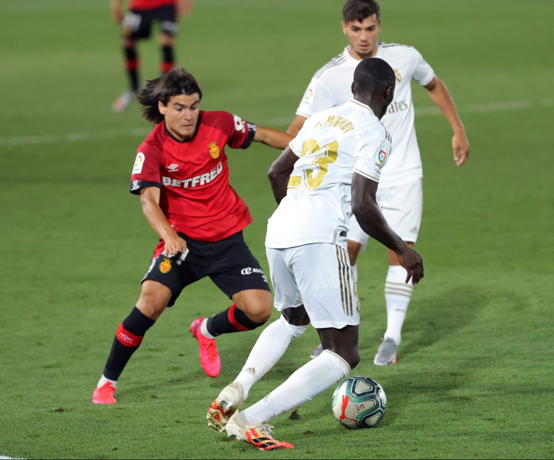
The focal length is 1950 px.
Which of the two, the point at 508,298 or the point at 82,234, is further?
the point at 82,234

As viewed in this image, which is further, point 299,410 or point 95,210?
point 95,210

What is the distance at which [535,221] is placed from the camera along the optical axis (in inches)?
797

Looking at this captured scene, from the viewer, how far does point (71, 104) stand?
35437mm

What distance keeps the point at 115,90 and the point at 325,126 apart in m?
28.8

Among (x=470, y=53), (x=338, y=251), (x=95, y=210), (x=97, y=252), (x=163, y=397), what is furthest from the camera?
(x=470, y=53)

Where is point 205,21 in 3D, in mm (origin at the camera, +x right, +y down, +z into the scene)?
(-2192, -6416, 60062)

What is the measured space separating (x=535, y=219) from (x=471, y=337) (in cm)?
680

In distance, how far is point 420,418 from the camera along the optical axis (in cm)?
1045

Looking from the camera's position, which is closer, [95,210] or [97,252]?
[97,252]

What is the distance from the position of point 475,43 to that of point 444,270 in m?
30.4

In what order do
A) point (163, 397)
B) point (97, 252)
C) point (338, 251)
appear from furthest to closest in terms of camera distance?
point (97, 252), point (163, 397), point (338, 251)

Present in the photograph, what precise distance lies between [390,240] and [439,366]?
3.51 m

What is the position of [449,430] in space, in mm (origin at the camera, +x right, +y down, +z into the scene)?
(877, 1021, 9945)

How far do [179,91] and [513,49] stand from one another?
33765mm

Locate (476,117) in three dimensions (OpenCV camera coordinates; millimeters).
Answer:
(3206, -1814, 31406)

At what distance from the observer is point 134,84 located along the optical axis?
34375 mm

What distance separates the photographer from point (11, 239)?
783 inches

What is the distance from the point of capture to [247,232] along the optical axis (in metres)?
20.1

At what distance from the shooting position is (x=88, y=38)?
53187 millimetres

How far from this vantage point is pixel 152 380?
12.5 meters

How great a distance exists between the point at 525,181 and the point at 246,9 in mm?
42966

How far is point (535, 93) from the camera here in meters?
35.1
